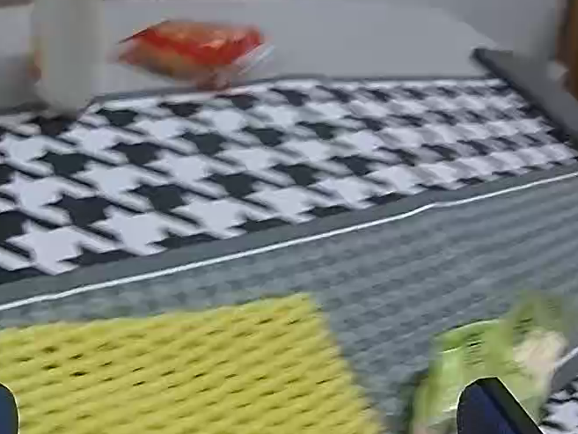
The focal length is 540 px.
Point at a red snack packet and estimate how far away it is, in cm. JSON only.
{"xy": [194, 52], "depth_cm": 31.0}
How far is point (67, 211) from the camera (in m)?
0.221
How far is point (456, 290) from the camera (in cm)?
22.7
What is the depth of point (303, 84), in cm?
34.3
